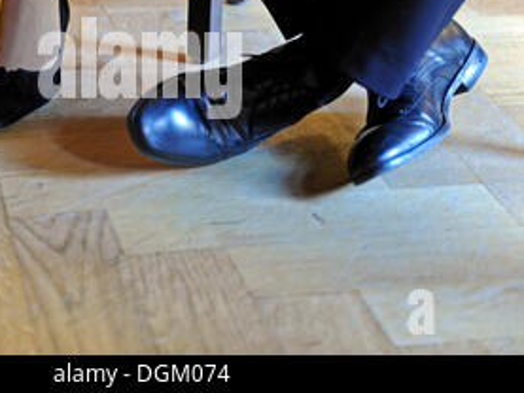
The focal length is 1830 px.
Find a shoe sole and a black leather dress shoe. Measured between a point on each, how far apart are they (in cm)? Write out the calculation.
Shoe sole: at (453, 91), depth ≈ 214.4 cm
Black leather dress shoe: at (256, 118), depth ≈ 209.8 cm
Difference across the image ≈ 23.5 cm
Depth difference = 214.4 - 209.8 = 4.6 cm
Distance = sqrt(difference across the image^2 + depth difference^2) = sqrt(23.5^2 + 4.6^2) = 23.9 cm
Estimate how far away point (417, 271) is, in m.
1.896
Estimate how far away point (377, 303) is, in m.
1.850
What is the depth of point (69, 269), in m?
1.905
